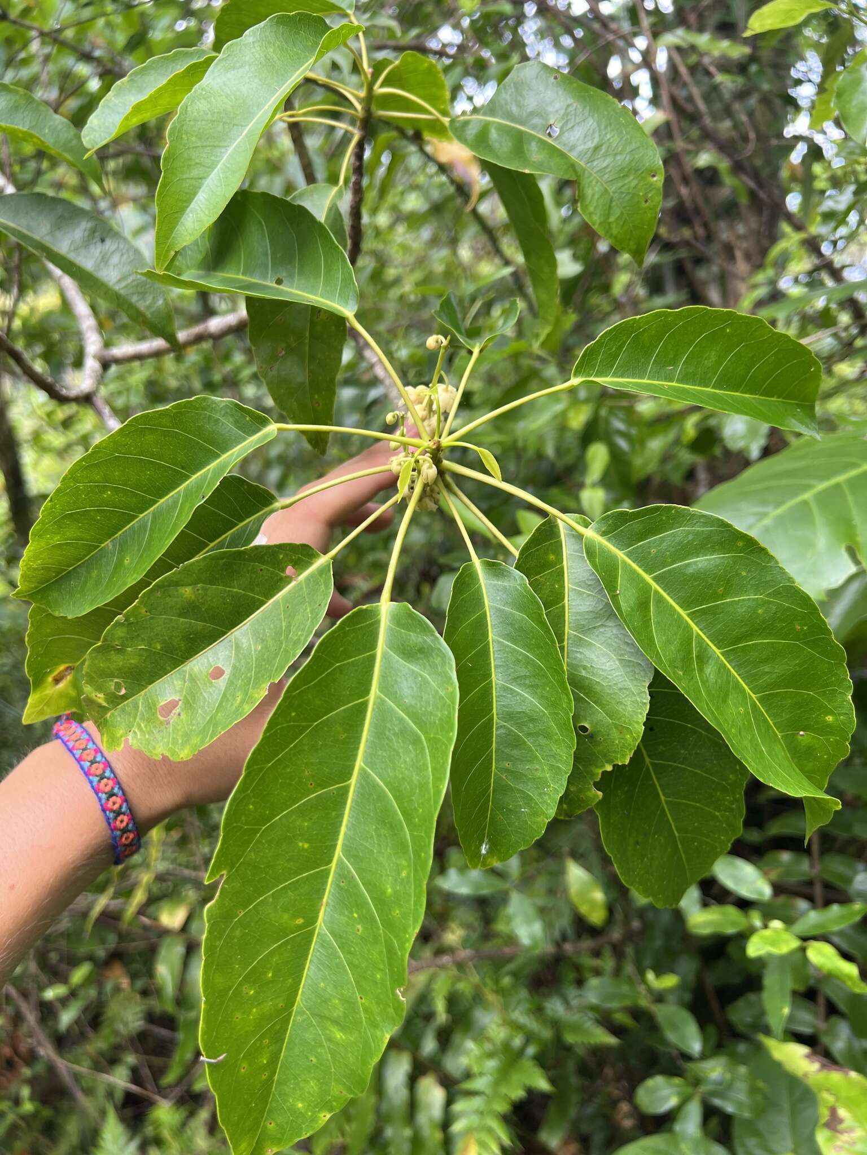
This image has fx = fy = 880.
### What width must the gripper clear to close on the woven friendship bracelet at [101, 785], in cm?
1.1

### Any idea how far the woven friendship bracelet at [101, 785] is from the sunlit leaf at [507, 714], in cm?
19.2

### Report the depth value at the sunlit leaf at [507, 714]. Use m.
0.276

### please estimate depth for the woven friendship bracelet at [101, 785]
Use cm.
36.8

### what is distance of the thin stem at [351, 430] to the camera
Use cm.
30.7

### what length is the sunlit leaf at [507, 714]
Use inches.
3.6

